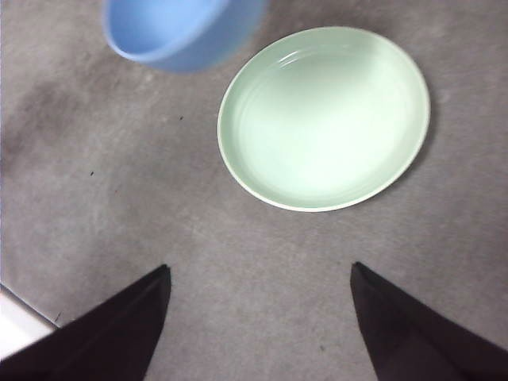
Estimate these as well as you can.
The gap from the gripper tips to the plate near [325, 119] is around 27.1cm.
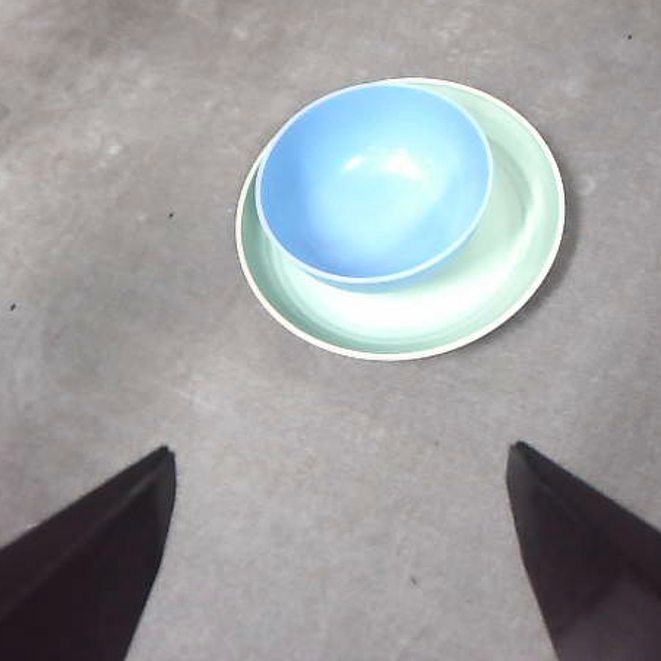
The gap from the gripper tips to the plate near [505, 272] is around 29.5cm.
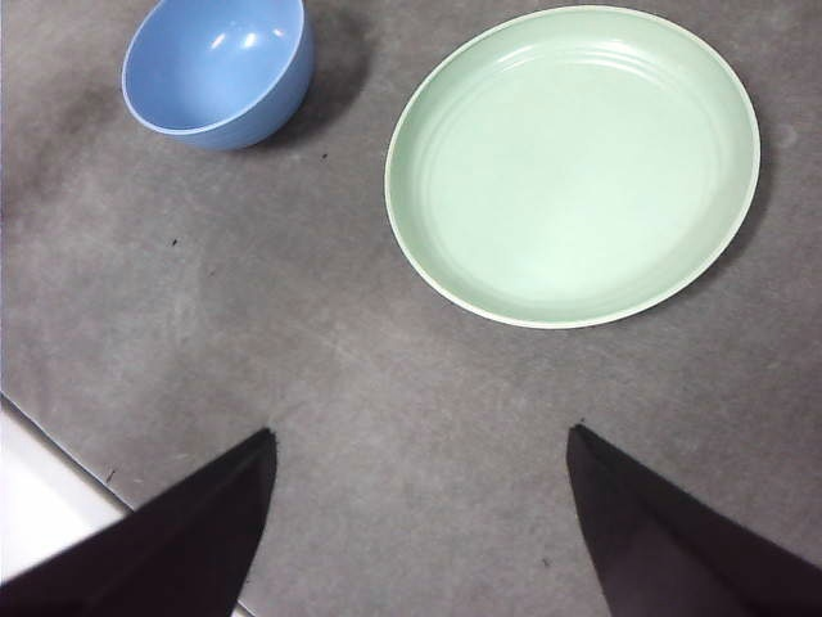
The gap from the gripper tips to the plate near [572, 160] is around 26.3cm.
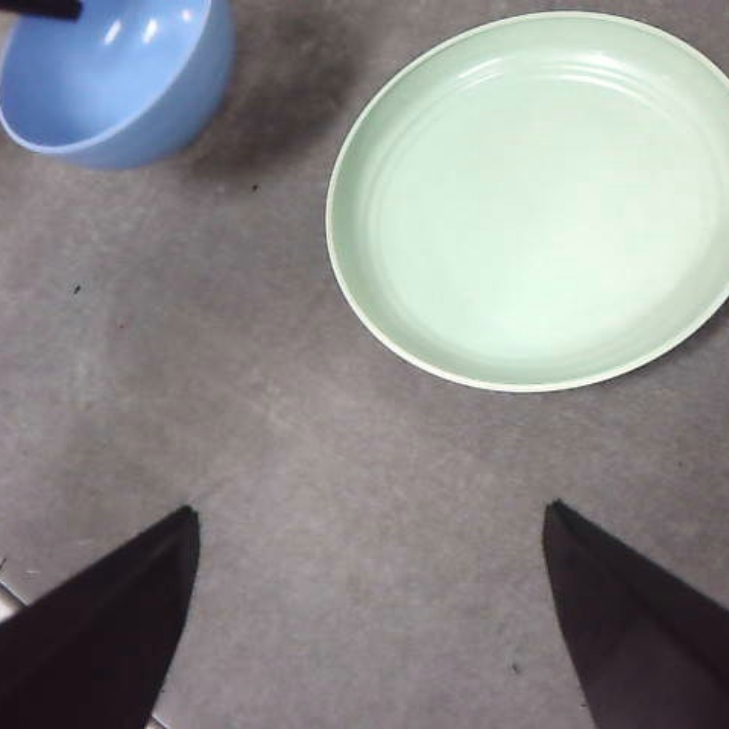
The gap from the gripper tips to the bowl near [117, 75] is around 40.4cm.
